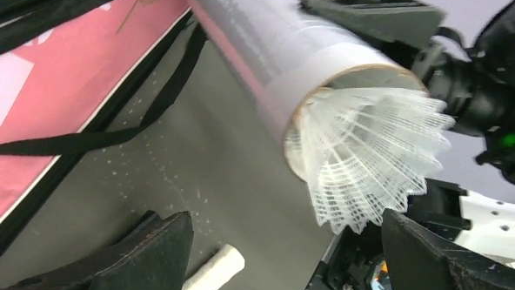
Projected onto the approach axis, the distance from the fingertips to the pink bag at (74, 62) comes to 7.8 inches.
Measured at the fingertips, my distance to the shuttlecock at (375, 169) is 1.7 inches.
The side-to-side move that centers the gripper on the pink bag at (74, 62) is 7.7 inches to the left.
